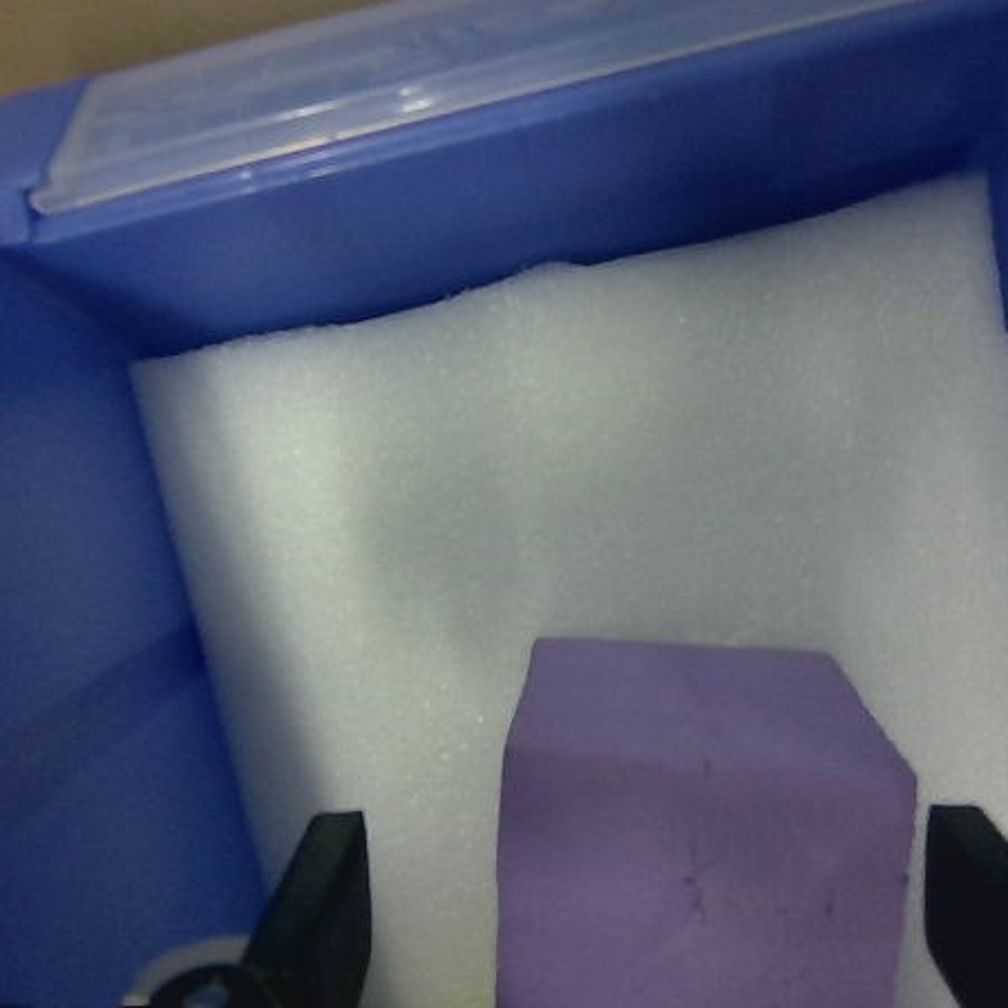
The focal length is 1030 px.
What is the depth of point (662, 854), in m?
0.15
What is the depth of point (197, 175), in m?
0.16
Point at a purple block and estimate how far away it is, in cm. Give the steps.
Location: (711, 830)
Opposite edges: (501, 823), (913, 829)
Apparent span = sqrt((913 - 501)^2 + (829 - 823)^2) = 412 px
Physical span ≈ 5.8 cm
Distance = focal length * physical span / apparent span = 1030 * 5.8 / 412 = 14.5 cm
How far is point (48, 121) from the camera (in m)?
0.17
